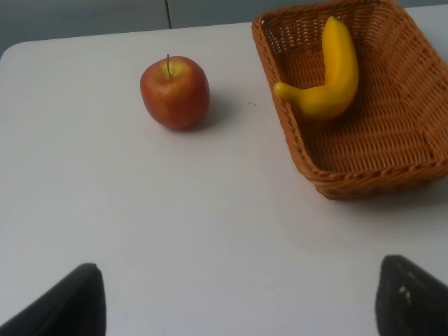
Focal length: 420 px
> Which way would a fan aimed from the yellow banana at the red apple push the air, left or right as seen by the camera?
left
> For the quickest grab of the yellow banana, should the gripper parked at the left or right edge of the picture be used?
right
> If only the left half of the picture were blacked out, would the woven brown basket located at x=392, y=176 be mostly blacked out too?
no
